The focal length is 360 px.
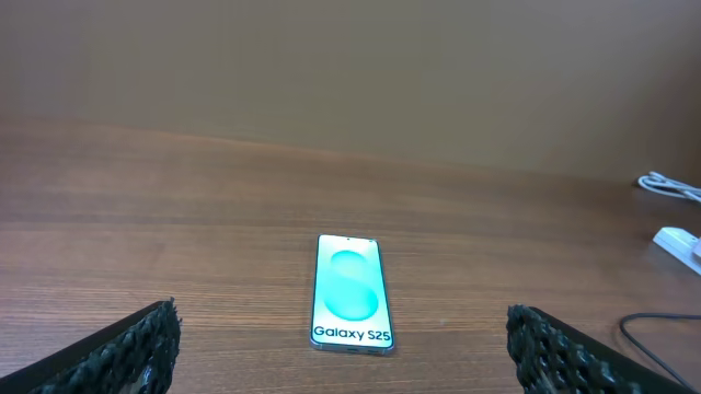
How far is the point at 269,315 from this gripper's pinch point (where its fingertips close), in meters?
0.226

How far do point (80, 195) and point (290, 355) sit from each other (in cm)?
31.0

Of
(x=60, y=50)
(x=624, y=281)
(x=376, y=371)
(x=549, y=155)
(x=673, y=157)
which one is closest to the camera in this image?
(x=376, y=371)

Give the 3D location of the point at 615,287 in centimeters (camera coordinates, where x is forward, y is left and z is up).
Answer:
(42.8, -32.1, -10.9)

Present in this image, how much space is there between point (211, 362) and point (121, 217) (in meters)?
0.212

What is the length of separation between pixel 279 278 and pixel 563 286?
12.77 inches

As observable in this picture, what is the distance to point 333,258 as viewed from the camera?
14.76 inches

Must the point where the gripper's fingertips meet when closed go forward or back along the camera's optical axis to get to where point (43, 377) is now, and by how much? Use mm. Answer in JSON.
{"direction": "back", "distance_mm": 38}

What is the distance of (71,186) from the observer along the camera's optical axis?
15.93 inches

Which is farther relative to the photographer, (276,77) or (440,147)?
(440,147)

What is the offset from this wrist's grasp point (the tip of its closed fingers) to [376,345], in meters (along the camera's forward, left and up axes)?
(0.196, -0.021, -0.088)

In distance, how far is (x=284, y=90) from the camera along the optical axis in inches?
21.86

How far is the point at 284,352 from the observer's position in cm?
27.3

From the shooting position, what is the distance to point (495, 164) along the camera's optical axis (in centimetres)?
68.7

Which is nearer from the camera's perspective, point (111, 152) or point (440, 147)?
point (111, 152)

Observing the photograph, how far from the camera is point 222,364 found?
10.05 inches

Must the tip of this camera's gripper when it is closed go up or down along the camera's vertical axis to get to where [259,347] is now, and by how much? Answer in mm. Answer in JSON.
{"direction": "down", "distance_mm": 82}

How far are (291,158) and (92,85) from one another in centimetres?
30.4

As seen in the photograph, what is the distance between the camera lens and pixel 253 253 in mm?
365

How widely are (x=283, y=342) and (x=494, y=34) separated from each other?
21.37 inches

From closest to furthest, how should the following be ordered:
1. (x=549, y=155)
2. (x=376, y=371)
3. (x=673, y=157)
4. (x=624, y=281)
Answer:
1. (x=376, y=371)
2. (x=624, y=281)
3. (x=549, y=155)
4. (x=673, y=157)

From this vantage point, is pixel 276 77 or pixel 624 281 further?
pixel 276 77

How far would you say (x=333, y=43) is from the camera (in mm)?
529

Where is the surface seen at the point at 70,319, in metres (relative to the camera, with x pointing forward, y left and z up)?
(0.264, 0.211, -0.091)

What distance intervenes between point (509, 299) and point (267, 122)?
17.02 inches

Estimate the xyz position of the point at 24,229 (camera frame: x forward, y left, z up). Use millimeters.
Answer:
(334, 310, -30)

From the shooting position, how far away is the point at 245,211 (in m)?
0.426
